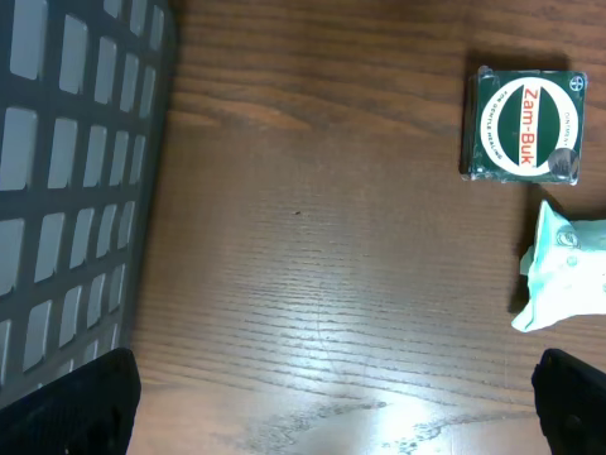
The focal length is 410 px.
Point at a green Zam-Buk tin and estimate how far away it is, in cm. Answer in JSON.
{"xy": [524, 114], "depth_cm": 23.1}
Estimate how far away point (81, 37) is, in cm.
15.7
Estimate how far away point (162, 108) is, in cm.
26.2
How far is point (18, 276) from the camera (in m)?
0.144
